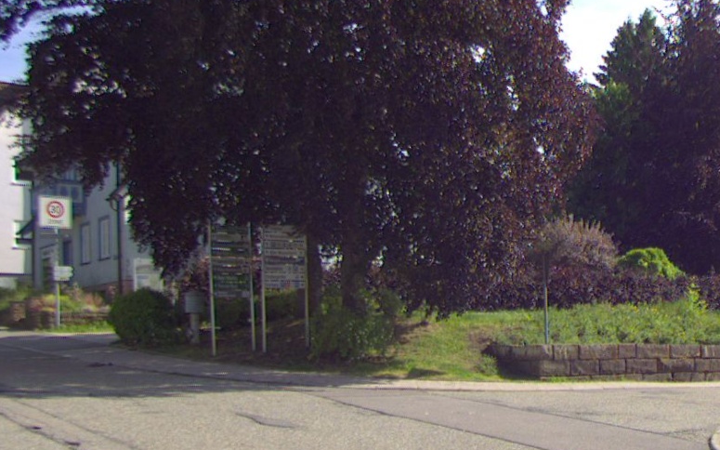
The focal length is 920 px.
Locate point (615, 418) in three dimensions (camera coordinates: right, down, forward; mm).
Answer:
(3473, 2540, 12136)

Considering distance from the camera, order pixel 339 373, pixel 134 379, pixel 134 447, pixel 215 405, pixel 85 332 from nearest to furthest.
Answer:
pixel 134 447 < pixel 215 405 < pixel 134 379 < pixel 339 373 < pixel 85 332

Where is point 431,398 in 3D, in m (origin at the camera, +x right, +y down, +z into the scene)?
(1.15, 2.69, 14.85)

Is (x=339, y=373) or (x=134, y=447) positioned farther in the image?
(x=339, y=373)

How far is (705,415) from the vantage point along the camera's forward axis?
12.2 metres

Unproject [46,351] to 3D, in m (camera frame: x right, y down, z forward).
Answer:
(-6.73, 2.76, 21.89)

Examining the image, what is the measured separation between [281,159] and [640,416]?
8.44m

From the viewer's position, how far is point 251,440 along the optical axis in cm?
1042

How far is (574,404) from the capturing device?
14.1 m

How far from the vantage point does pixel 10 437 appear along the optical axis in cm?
1058

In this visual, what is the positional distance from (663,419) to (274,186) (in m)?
8.62

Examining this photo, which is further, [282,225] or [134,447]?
[282,225]

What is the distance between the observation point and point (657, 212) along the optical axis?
6205 centimetres

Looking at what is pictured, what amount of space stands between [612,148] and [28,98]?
52522mm

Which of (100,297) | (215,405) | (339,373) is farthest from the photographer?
(100,297)

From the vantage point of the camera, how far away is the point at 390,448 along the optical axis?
32.2 ft

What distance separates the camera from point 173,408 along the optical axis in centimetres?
1305

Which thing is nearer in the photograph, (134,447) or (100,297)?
(134,447)

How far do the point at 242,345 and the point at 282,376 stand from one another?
12.1ft

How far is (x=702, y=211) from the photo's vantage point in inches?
2277

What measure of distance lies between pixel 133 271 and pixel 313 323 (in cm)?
858

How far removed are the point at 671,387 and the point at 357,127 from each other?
8.46m

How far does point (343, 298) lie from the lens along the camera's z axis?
73.9 ft
